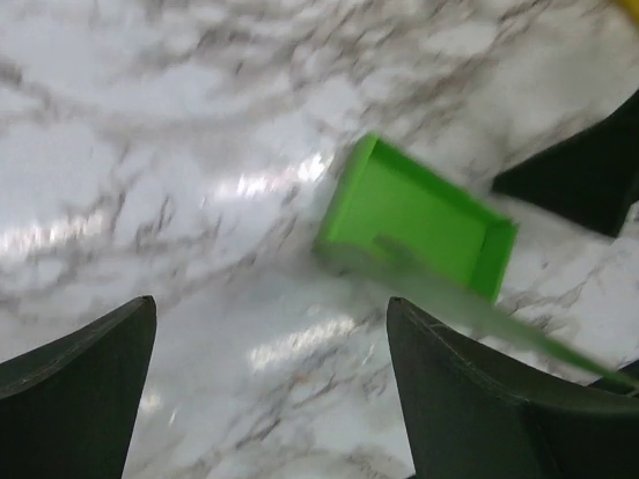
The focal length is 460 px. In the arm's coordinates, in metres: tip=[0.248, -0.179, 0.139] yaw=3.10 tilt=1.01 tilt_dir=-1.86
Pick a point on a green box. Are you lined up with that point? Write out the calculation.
Green box: at (390, 197)
Spot straight below the gripper: (203, 302)
Error right in the picture ≈ 0.125 m
Error up in the picture ≈ 0.069 m
Picture right, in the arm's axes = (cos(yaw), sin(yaw)) = (cos(3.10), sin(3.10)) = (-0.999, 0.042)
Picture up, in the arm's axes = (-sin(yaw), cos(yaw)) = (-0.042, -0.999)
Move = error right × picture right + error up × picture up = 0.125 × (-0.999, 0.042) + 0.069 × (-0.042, -0.999) = (-0.128, -0.064) m
Target = tip + move = (0.248, -0.179) + (-0.128, -0.064) = (0.120, -0.243) m
Length of the move = √((-0.128)² + (-0.064)²) = 0.143 m
Lined up (within 0.02 m)? 0.143 ≥ 0.02, so no
